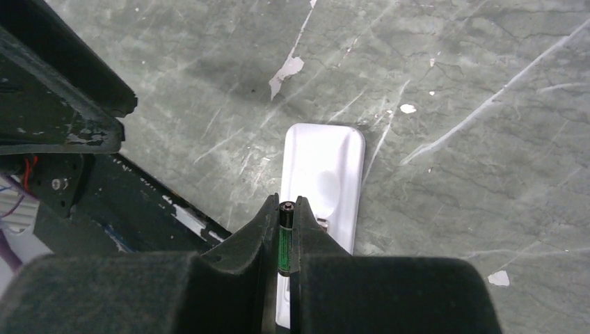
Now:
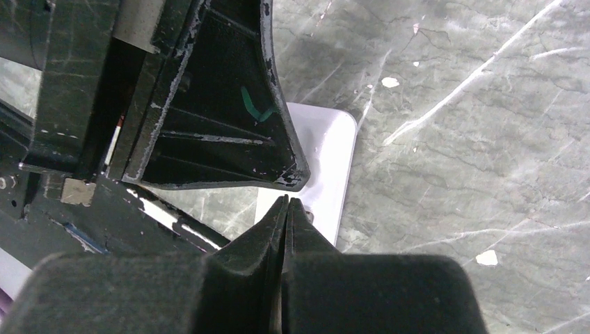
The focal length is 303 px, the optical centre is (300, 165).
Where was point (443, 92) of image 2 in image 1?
[456, 119]
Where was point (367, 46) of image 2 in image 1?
[387, 76]
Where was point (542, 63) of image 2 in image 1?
[548, 96]
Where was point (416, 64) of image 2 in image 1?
[432, 93]
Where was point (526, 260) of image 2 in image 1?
[538, 283]
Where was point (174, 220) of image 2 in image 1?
[203, 226]
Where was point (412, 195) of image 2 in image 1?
[426, 213]
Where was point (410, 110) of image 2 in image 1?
[425, 134]
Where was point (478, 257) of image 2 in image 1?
[490, 277]
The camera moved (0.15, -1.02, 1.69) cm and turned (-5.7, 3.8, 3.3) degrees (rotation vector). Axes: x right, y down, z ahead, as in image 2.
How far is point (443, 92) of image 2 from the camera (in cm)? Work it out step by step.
Match in image 1: (456, 119)
Lens distortion: small
With the camera's turn undone = (456, 119) rotated by (5.7, -3.8, -3.3) degrees = (431, 81)
Disparity in x = 431 - 443 = -12 px
Pixels from centre = 431 - 300 = 131 px
Depth = (focal length * move right - pixels from centre * move ahead) / disparity = (303 * 0.15 - 131 * 1.69) / (-12) = (45.45 - 221.39) / (-12) = -175.94 / (-12) = 14.7 cm
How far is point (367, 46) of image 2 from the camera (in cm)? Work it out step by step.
Match in image 1: (387, 76)
Lens distortion: small
With the camera's turn undone = (387, 76) rotated by (5.7, -3.8, -3.3) degrees = (362, 39)
Disparity in y = 39 - 46 = -7 px, too small to triangulate
Depth ≈ 16.0 cm
